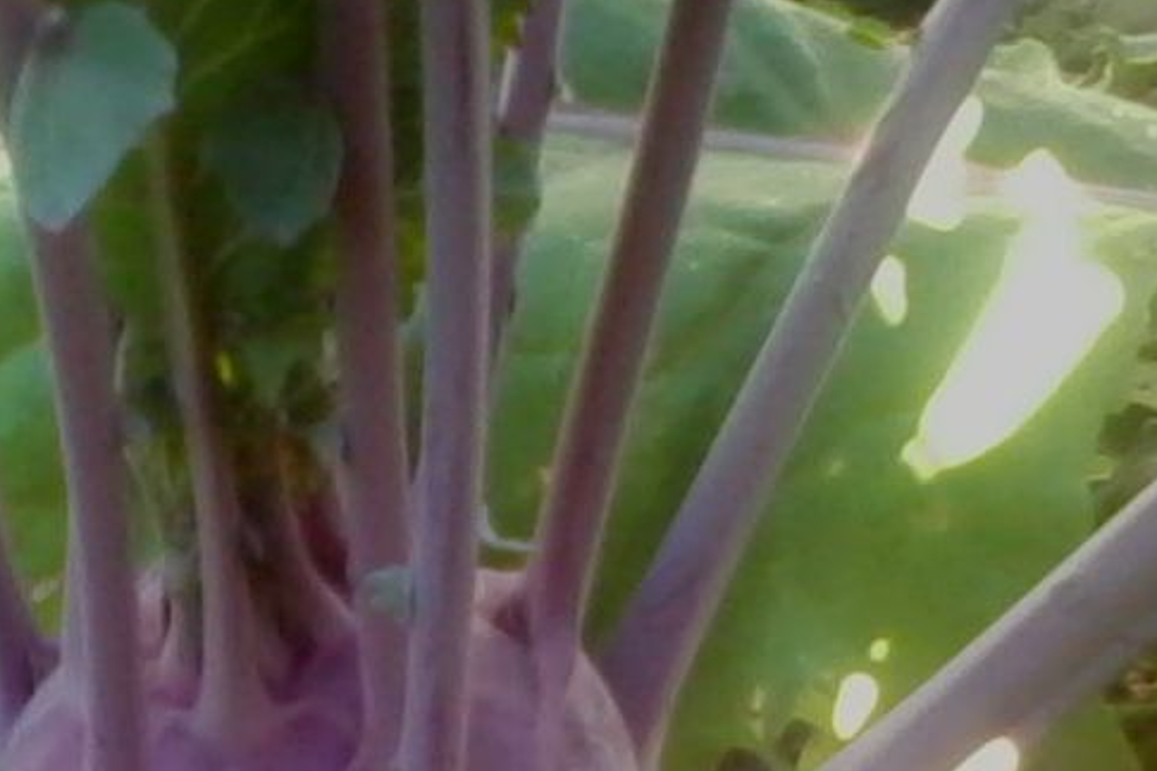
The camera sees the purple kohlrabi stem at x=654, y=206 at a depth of 362 millimeters.
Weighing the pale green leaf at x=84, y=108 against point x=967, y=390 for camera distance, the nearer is the pale green leaf at x=84, y=108.
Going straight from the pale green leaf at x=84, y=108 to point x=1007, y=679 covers 118 millimeters.
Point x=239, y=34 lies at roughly 336 millimeters from the camera.
